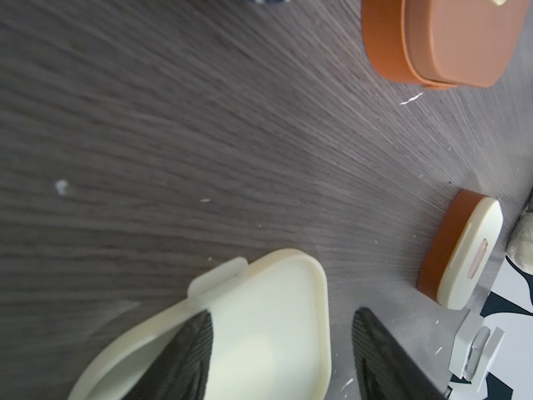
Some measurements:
The distance from the gripper fingertips to the lid @ (263,299) is what? Answer in a sentence.

The gap from the gripper tips to the lid @ (263,299) is around 20 millimetres.

